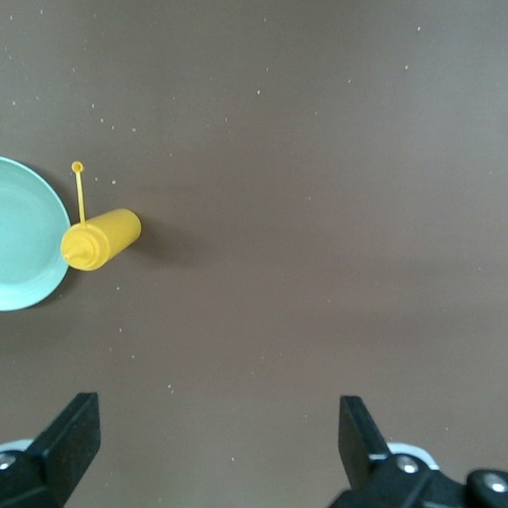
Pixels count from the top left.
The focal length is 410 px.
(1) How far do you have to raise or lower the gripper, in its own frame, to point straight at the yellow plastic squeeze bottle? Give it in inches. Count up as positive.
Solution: 1.9
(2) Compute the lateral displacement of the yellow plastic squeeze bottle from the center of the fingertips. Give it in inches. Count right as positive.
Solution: -5.4
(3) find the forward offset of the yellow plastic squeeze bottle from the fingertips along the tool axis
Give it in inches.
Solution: 9.3
